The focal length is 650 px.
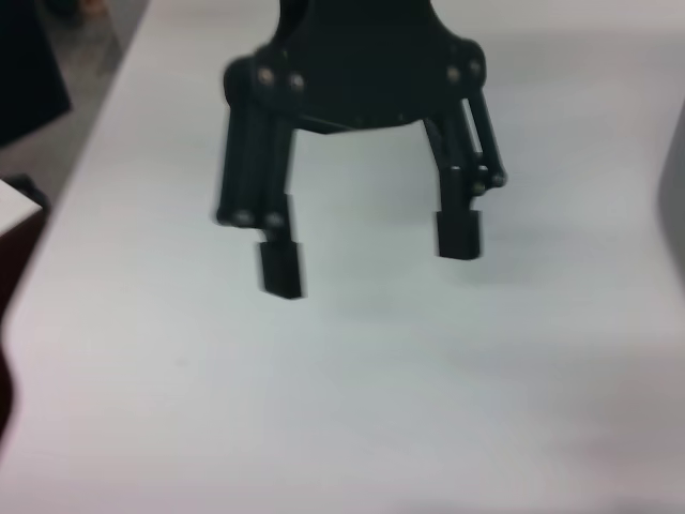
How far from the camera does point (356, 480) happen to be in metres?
0.263

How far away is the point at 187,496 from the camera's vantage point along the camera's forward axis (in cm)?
26.4

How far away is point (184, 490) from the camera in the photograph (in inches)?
10.44

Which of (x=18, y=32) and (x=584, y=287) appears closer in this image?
(x=584, y=287)

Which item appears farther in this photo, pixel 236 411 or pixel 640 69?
pixel 640 69

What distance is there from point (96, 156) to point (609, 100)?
33.7 centimetres

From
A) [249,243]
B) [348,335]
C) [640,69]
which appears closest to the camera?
[348,335]

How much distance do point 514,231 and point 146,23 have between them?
381 mm

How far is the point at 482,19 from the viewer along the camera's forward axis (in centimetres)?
51.2

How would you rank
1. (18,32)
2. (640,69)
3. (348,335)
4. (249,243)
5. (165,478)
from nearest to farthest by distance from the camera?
(165,478), (348,335), (249,243), (640,69), (18,32)

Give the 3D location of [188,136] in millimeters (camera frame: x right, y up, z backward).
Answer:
(-108, 84, -437)

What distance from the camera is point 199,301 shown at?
1.101 feet

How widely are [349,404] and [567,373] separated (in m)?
0.098

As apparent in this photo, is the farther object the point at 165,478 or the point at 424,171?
the point at 424,171

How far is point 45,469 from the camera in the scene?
27.6cm

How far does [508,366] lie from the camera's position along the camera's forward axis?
0.294 m

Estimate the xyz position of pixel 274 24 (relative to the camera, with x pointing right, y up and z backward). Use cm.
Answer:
(-6.1, 19.5, -53.6)

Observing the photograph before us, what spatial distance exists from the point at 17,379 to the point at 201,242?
0.114 m

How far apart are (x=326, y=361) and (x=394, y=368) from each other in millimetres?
32

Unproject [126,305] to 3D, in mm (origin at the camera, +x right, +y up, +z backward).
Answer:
(-115, -23, -338)

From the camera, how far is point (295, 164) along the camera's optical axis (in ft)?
1.338

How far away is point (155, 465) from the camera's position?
27.4 centimetres

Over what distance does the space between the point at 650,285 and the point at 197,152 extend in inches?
11.01
